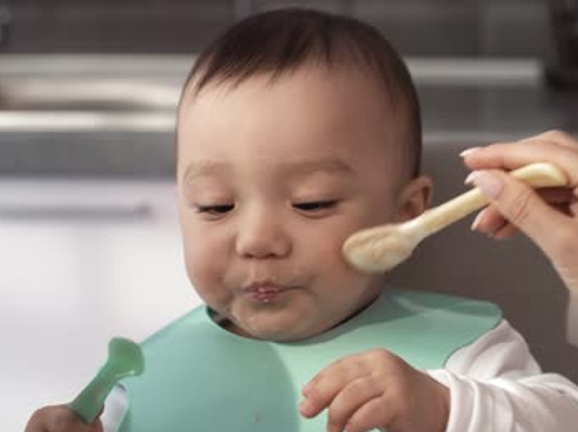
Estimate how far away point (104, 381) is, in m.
0.853
